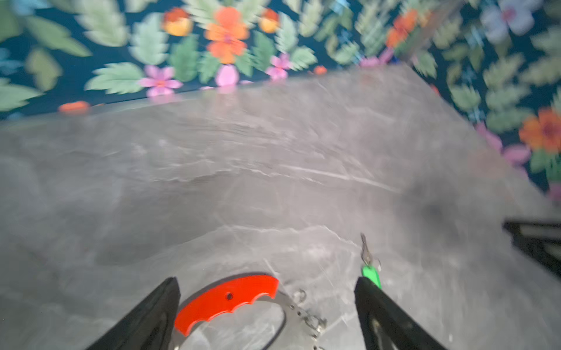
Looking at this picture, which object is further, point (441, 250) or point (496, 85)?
point (496, 85)

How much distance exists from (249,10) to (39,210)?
1.278ft

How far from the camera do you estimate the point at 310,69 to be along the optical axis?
0.489 meters

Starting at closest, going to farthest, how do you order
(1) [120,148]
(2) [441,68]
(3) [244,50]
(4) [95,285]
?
(4) [95,285] < (1) [120,148] < (3) [244,50] < (2) [441,68]

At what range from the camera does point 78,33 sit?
0.250 m

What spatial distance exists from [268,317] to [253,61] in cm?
41.2

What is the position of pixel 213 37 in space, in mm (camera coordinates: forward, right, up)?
(329, -93, 220)

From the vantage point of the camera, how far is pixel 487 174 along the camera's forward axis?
43.3cm

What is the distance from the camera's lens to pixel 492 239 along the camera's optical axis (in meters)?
0.349

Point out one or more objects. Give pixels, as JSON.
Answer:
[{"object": "keyring", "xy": [370, 274]}]

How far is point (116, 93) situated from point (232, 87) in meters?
0.198

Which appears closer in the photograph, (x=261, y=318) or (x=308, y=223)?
(x=261, y=318)

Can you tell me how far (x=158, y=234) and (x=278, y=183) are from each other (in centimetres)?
17.4

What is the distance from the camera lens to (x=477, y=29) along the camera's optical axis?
19.40 inches

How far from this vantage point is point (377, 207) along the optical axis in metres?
0.328

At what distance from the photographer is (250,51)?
1.245 feet

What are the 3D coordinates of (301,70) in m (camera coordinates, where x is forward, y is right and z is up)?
(0.477, 0.078, 0.244)

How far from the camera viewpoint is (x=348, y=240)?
28.9cm
